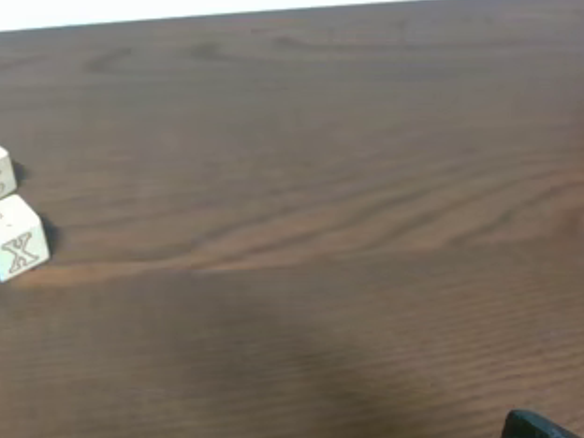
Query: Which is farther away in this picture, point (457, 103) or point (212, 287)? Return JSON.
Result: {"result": "point (457, 103)"}
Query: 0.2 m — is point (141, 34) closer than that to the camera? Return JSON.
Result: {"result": false}
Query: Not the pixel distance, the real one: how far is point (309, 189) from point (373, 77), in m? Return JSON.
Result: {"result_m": 0.161}
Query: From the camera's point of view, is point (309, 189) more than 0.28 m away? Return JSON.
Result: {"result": true}
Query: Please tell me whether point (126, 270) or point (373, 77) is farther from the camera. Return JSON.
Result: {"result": "point (373, 77)"}
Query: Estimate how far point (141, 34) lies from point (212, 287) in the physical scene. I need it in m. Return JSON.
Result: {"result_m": 0.320}
